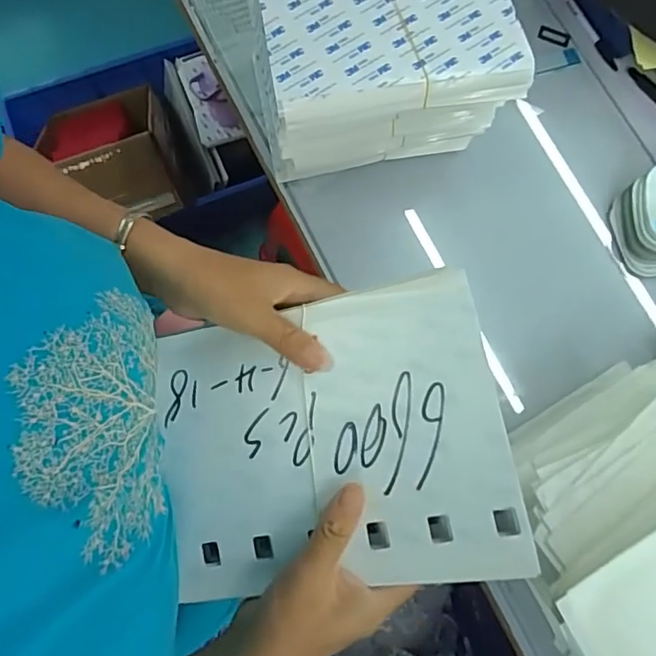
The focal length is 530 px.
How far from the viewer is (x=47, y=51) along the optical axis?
1.583 metres

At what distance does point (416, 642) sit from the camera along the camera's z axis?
45.94 inches

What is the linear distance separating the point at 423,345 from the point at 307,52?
278mm

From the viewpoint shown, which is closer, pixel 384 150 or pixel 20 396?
pixel 20 396

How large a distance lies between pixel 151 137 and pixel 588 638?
0.969 m

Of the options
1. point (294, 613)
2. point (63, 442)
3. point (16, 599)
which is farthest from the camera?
point (294, 613)

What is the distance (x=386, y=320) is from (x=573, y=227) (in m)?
0.363

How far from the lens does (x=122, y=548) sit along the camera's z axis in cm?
27.9

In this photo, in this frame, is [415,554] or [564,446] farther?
[564,446]

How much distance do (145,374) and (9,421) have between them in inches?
3.23

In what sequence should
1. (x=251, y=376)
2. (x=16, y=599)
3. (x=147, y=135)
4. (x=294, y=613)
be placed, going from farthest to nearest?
(x=147, y=135)
(x=251, y=376)
(x=294, y=613)
(x=16, y=599)

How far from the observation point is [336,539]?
1.078 feet

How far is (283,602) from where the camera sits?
0.328 meters

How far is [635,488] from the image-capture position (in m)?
0.463

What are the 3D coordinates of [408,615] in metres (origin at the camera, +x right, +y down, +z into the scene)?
(0.162, 0.575, 1.178)

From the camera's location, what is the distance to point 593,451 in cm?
48.3

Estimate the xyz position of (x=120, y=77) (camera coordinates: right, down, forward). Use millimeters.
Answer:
(-467, -564, 1129)

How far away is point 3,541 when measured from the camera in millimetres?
225

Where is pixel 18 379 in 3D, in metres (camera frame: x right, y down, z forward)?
(-0.137, 0.021, 0.241)

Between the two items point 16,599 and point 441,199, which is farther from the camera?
point 441,199

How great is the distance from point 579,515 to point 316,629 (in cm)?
25.5

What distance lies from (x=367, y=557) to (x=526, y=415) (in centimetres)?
32.2

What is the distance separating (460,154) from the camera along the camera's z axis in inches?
23.63
